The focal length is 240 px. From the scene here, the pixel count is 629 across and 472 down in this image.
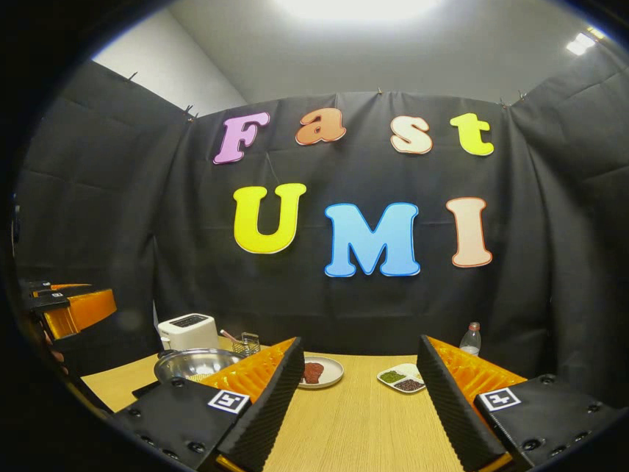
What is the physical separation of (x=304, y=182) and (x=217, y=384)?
564 mm

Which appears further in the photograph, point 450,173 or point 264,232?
point 264,232

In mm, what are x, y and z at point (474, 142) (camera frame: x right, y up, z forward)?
(398, 283, 463)

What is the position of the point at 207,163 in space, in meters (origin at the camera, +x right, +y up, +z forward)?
(-0.317, 0.232, 0.605)

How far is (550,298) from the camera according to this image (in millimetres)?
382

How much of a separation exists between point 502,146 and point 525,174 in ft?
0.350

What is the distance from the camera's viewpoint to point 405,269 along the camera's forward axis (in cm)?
52.5

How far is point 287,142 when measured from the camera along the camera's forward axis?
607 mm

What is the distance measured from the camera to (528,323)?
0.409m

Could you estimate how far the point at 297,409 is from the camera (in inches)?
11.51

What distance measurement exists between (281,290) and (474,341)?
0.513 metres

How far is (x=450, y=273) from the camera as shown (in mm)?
500

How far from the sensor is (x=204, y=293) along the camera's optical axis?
70.4 cm

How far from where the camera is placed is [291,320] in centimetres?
61.4

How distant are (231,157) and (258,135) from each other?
0.339 feet

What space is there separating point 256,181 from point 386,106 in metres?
0.429

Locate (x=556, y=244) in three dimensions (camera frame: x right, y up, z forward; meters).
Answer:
(0.626, -0.020, 0.372)

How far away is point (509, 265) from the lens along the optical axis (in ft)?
1.468

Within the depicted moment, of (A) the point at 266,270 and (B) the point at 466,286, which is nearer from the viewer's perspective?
(B) the point at 466,286

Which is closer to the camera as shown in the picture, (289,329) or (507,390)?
(507,390)

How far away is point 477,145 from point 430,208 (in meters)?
0.243
